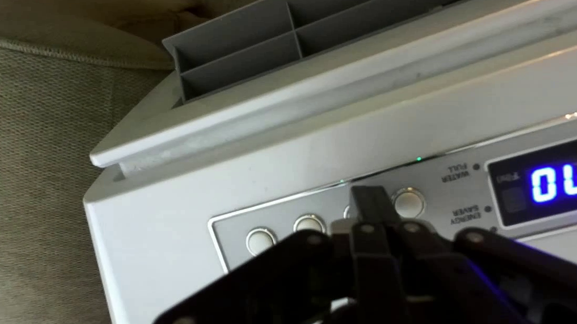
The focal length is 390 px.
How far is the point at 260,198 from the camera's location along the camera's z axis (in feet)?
0.637

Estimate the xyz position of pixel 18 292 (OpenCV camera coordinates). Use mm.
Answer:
(-280, 135, 408)

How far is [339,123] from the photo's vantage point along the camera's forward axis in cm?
17.9

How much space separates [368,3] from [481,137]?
10.5cm

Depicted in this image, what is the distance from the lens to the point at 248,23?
0.245 metres

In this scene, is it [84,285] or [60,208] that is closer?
[60,208]

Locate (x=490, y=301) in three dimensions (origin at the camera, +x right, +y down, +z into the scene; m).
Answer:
(0.045, 0.031, 0.084)

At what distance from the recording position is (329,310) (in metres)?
0.123

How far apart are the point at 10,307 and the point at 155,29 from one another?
20.35 inches

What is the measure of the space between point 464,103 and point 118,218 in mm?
185

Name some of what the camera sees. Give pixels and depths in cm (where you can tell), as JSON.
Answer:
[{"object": "blue-lit display", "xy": [545, 183], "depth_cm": 16.5}, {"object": "end button", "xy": [261, 241]}, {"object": "half-hidden button", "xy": [309, 224]}]

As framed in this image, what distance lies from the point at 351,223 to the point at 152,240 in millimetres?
117

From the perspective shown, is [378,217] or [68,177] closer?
[378,217]

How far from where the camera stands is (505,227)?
173 millimetres

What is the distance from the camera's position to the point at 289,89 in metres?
0.183

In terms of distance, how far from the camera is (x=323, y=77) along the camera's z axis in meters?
0.179

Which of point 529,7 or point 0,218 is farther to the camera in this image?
point 0,218

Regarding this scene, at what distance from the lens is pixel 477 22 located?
0.532 feet
